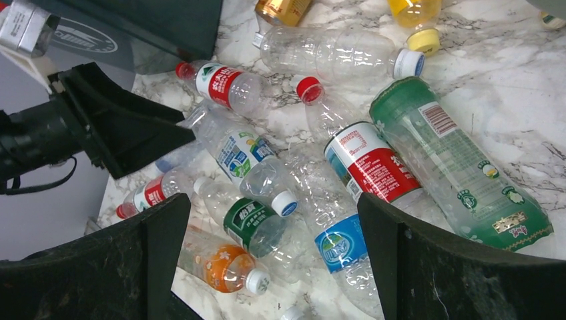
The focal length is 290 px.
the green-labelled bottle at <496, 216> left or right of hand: right
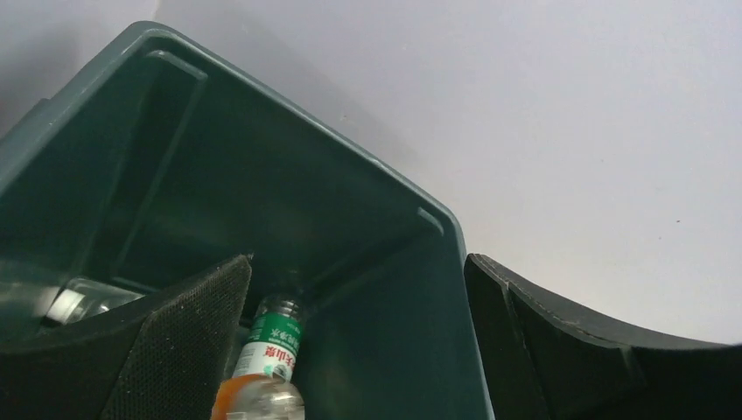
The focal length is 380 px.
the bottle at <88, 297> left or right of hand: left
